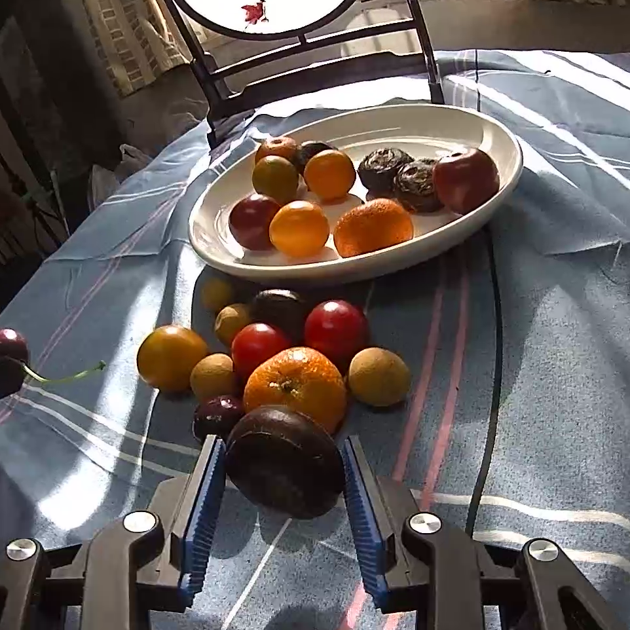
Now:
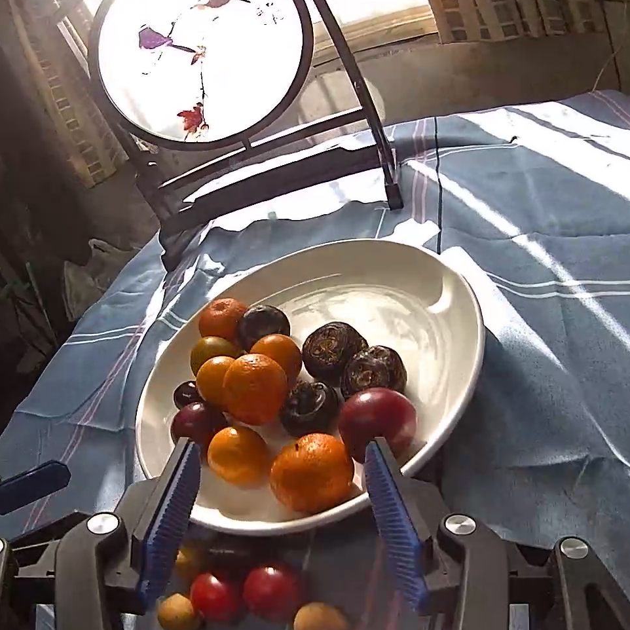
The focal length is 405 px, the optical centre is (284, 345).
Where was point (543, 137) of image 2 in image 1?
[574, 73]
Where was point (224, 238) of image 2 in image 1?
[271, 121]
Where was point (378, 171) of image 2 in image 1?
[423, 75]
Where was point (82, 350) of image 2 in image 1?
[121, 206]
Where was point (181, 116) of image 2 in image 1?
[243, 9]
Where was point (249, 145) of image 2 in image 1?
[305, 41]
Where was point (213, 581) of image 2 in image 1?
[262, 328]
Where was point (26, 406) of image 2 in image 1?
[56, 255]
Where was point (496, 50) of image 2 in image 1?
[538, 7]
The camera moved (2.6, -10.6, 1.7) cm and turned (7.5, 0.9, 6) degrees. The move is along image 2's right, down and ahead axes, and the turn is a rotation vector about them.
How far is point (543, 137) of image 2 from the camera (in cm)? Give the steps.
Same point in image 1: (574, 73)
Lens distortion: too large to triangulate
Estimated depth ≈ 42.0 cm
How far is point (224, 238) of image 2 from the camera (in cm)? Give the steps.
Same point in image 1: (271, 121)
Lens distortion: too large to triangulate
Estimated depth ≈ 55.9 cm
